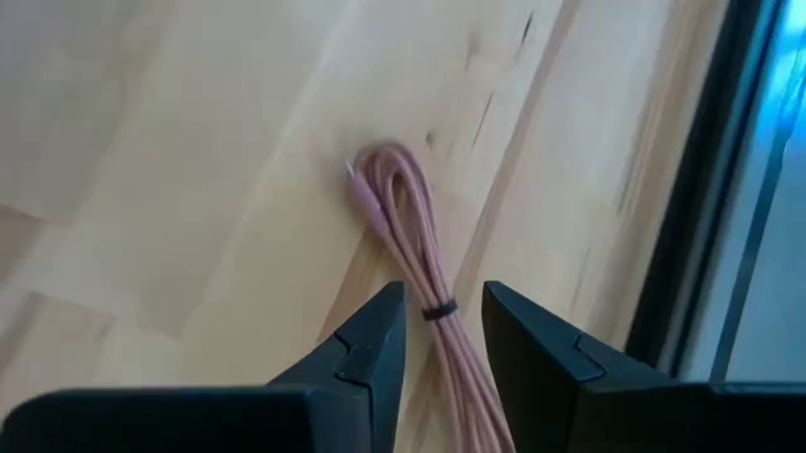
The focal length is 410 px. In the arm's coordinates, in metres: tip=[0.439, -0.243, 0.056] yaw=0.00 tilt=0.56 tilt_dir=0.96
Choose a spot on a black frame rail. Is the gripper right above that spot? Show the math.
Black frame rail: at (705, 189)
Where the gripper would land: (386, 286)
Offset right in the image: about 0.162 m
Offset up in the image: about 0.048 m
Image right, in the arm's axes = (cos(yaw), sin(yaw)) = (cos(0.00), sin(0.00)) = (1.000, 0.000)
Image up, in the arm's axes = (-sin(yaw), cos(yaw)) = (0.000, 1.000)
Move = offset right * image right + offset up * image up = 0.162 * (1.000, 0.000) + 0.048 * (0.000, 1.000) = (0.162, 0.048) m
Goal = tip + move = (0.439, -0.243) + (0.162, 0.048) = (0.601, -0.195) m
Length of the move = sqrt(0.162^2 + 0.048^2) = 0.169 m
Lined up (within 0.02 m)? 0.169 >= 0.02, so no
